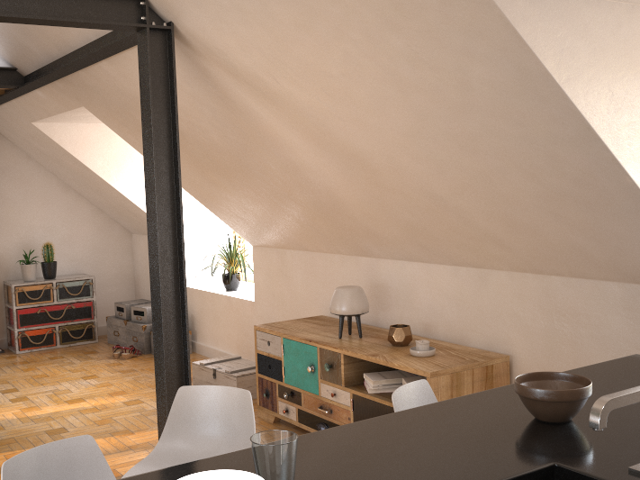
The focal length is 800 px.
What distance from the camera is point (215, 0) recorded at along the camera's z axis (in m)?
3.42

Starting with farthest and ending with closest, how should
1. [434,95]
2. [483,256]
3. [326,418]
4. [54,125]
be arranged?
1. [54,125]
2. [326,418]
3. [483,256]
4. [434,95]

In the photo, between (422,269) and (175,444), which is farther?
(422,269)

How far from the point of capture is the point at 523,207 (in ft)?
11.8

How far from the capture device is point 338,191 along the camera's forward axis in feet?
14.9

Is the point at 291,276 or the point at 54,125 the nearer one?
the point at 291,276

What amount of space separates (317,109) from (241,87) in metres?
0.47

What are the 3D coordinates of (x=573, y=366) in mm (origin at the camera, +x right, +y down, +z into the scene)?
(1248, 620, 3961)

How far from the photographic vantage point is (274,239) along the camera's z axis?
238 inches

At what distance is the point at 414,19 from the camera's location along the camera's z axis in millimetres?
2818

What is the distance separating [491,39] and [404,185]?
140 centimetres

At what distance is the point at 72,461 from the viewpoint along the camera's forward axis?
2.35m

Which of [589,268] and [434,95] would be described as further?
[589,268]

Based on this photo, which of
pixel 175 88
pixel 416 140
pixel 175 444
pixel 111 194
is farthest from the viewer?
pixel 111 194

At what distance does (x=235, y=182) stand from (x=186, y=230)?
253 centimetres

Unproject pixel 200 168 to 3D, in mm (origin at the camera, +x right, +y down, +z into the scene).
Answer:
(-833, -494, 5525)

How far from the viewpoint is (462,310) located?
4.58 metres

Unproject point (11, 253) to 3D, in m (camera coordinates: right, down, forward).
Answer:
(-3.16, 0.14, 8.06)

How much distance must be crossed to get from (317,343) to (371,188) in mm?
1060

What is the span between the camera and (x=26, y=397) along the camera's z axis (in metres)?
6.13

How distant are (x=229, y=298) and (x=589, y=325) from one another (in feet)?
12.2

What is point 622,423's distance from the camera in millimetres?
2175

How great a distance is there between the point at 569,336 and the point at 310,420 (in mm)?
1699
